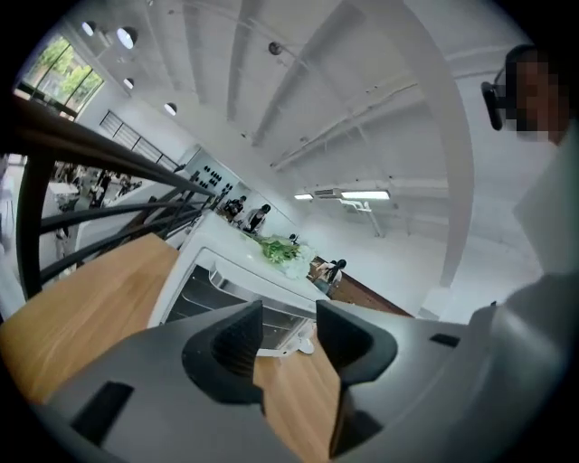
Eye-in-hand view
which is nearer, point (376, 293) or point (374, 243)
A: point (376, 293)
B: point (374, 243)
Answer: A
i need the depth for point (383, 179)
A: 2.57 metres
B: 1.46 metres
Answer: A
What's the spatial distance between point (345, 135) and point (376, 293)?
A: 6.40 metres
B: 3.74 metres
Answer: B
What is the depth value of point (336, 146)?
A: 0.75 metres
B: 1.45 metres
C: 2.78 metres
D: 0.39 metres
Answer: C
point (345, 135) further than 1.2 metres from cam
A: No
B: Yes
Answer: B
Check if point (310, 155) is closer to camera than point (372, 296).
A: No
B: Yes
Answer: A
